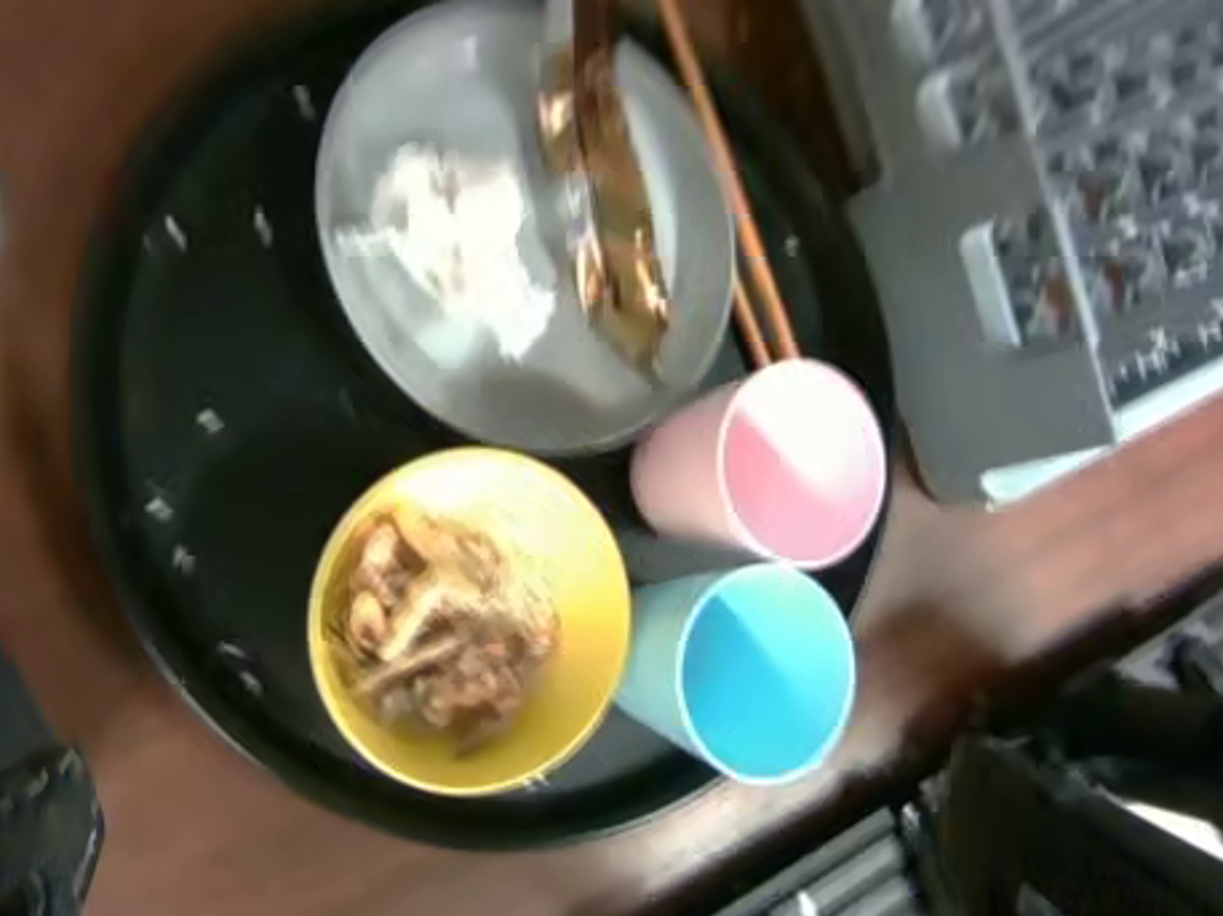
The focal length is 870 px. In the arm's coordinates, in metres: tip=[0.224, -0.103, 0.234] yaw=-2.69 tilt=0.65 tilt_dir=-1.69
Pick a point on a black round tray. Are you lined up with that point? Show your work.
Black round tray: pixel (247, 423)
Where the gripper would land if lowered straight down: (270, 620)
Offset right in the image ≈ -0.010 m
Offset up in the image ≈ 0.073 m
Image right, in the arm's axes = (cos(yaw), sin(yaw)) = (cos(-2.69), sin(-2.69)) = (-0.900, -0.436)
Image up, in the arm's axes = (-sin(yaw), cos(yaw)) = (0.436, -0.900)
Move = offset right * image right + offset up * image up = -0.010 * (-0.900, -0.436) + 0.073 * (0.436, -0.900) = (0.041, -0.061) m
New position = tip + move = (0.224, -0.103) + (0.041, -0.061) = (0.265, -0.164) m
Length of the move = sqrt(0.041^2 + (-0.061)^2) = 0.073 m
Lined up (within 0.02 m)? 0.073 >= 0.02, so no
